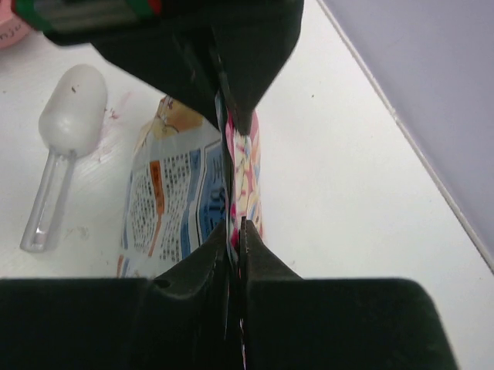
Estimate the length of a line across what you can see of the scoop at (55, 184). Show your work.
Real span ~ 22.7 cm
Edge pixels: (39, 252), (84, 65)
Span in the image = sqrt((84 - 39)**2 + (252 - 65)**2) = 192 px
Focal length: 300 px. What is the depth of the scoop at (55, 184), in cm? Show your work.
Depth = focal length * real span / span in the image = 300 * 22.7 / 192 = 35.5 cm
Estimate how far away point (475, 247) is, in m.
0.628
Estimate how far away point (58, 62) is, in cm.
37.1
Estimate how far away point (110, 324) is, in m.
0.032
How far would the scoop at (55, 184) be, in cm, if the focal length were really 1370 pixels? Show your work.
Depth = focal length * real span / span in the image = 1370 * 22.7 / 192 = 162.0 cm
